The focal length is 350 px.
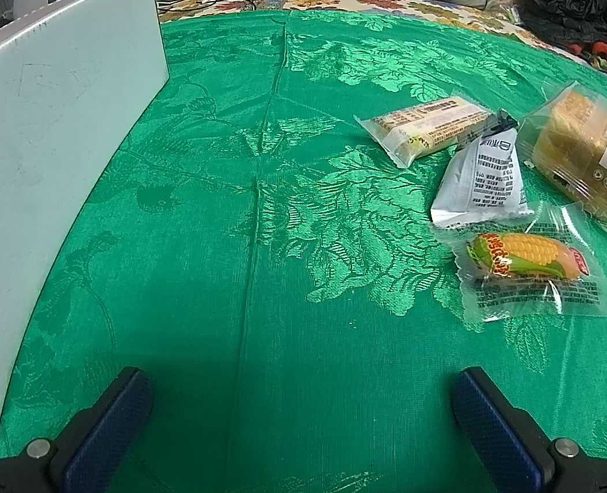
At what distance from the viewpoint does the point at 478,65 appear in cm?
30.7

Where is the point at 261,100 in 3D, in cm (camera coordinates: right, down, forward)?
(-2.8, -10.1, 22.9)

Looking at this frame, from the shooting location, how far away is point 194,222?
0.155 m

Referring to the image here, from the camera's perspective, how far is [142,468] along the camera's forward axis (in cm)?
8.8

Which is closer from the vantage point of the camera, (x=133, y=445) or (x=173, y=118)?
(x=133, y=445)

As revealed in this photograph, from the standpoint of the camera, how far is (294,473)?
3.56 inches

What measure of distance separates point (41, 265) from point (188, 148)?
0.104m

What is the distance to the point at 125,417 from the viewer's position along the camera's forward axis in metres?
0.084

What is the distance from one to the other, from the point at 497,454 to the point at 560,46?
4.010ft

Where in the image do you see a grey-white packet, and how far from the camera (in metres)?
(485, 180), 0.145 metres

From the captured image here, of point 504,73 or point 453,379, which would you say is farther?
point 504,73

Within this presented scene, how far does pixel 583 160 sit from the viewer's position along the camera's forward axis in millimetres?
150

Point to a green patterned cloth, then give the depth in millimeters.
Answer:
(238, 232), 151 millimeters

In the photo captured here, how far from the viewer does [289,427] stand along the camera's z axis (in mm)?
100

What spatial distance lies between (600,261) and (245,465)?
7.58 inches

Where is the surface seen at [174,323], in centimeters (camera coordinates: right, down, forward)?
(-4.8, 2.8, 12.3)

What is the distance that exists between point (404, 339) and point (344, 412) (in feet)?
0.112

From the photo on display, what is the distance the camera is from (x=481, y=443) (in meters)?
0.081

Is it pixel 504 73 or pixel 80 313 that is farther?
pixel 504 73
